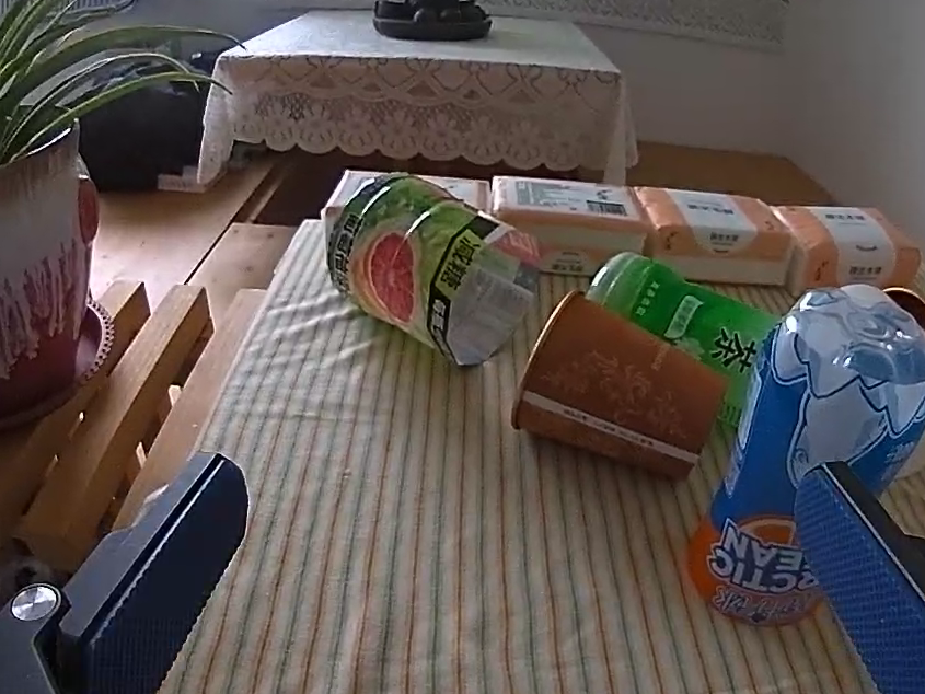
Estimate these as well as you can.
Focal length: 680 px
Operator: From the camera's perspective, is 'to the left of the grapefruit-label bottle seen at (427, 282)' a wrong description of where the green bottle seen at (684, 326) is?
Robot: yes
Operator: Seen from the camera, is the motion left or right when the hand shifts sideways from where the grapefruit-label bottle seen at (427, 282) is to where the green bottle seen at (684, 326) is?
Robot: right
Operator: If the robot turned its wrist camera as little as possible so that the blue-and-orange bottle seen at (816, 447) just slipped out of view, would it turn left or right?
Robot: left
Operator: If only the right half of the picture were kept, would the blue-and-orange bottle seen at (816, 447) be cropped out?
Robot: no
